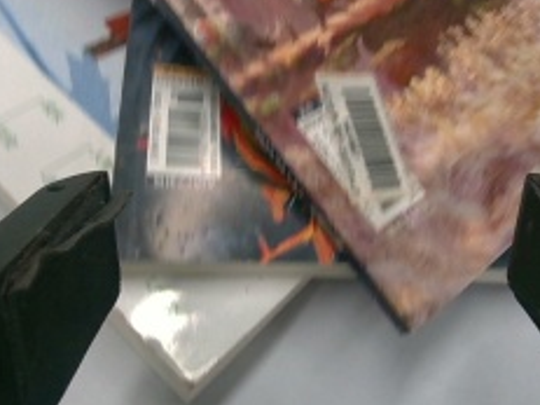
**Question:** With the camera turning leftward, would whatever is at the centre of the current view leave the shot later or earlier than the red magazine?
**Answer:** Later

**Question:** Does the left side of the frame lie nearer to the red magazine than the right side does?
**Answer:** No

